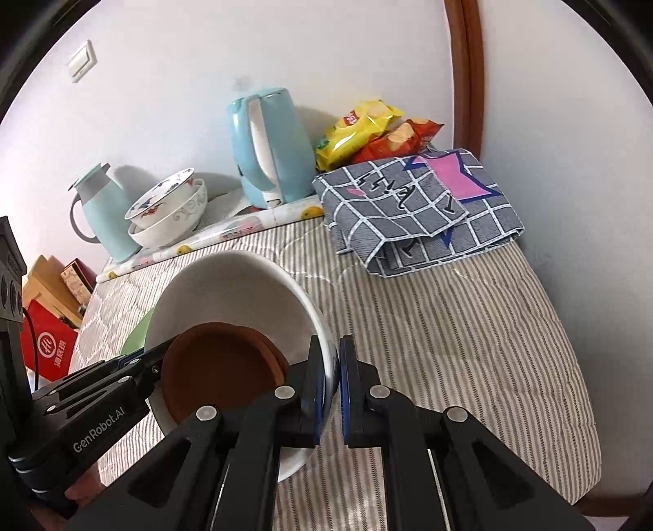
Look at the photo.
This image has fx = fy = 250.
the spot at (265,167) depth (from camera): 0.352 m
the spot at (315,153) depth from viewpoint: 0.411 m
distance between the spot at (267,310) and the spot at (116,304): 0.474 m
spatial distance the spot at (466,94) to the spot at (524,154): 0.185 m
distance to the spot at (116,304) minus distance to the spot at (267,310): 0.238 m
the spot at (228,307) distance from viewpoint: 0.144 m
range to the spot at (466,94): 0.375 m
